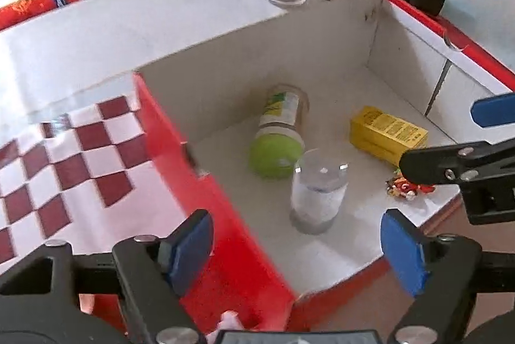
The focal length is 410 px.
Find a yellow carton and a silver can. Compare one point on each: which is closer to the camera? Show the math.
Yellow carton: pixel (386, 133), depth ≈ 36.0 cm
Silver can: pixel (320, 190), depth ≈ 28.0 cm
Comparison: 28.0 < 36.0
Closer to the camera: silver can
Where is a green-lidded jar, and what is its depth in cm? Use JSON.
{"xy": [278, 130], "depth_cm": 34.0}
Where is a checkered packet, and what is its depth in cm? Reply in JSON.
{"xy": [57, 159], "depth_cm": 32.7}
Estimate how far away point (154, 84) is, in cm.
30.5
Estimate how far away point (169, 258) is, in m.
0.093
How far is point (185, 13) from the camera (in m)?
0.514
